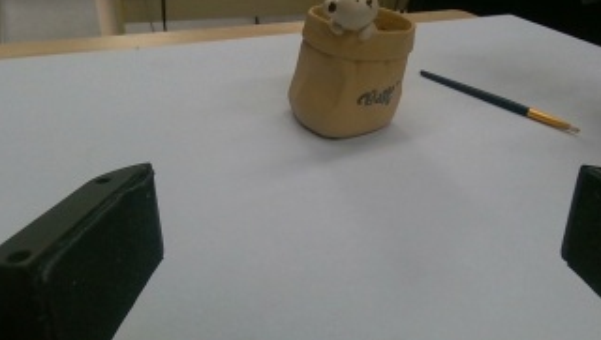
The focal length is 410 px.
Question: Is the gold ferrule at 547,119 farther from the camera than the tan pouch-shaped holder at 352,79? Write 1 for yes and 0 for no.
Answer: 1

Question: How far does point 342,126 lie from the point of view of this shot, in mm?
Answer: 281 millimetres

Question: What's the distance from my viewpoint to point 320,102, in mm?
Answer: 279 millimetres

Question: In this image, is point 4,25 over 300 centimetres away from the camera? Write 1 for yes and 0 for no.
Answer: 0

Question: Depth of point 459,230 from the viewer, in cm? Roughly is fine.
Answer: 23 centimetres

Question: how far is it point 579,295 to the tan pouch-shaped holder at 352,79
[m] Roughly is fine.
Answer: 0.18 metres

